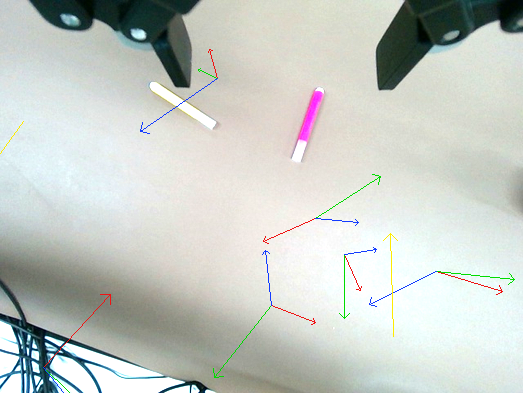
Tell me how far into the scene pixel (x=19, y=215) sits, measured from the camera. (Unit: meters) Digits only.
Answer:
0.551
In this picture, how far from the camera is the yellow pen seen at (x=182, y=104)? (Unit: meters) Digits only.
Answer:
0.550
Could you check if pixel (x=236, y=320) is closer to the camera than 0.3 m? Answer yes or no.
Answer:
No.
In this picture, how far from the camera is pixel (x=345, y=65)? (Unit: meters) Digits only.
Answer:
0.559
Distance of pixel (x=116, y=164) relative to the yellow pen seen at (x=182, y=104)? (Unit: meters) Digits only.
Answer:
0.156
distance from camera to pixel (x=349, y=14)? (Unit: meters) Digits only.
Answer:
0.562
